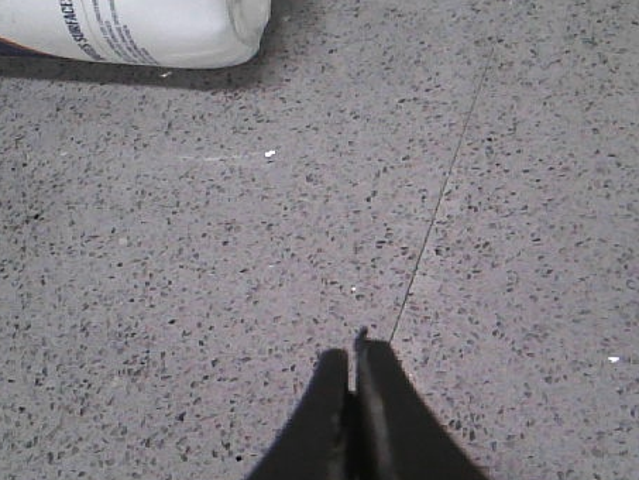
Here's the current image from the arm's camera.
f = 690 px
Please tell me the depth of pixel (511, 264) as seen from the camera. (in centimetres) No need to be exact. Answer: The depth is 24 cm.
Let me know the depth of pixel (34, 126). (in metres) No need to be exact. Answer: 0.33 m or so.
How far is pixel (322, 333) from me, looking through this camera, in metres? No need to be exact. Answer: Pixel (322, 333) sits about 0.24 m away.
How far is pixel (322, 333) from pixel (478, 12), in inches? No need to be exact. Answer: About 7 in, straight-line.
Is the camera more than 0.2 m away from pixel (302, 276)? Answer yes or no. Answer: yes
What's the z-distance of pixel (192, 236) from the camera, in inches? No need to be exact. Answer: About 11 in from the camera.
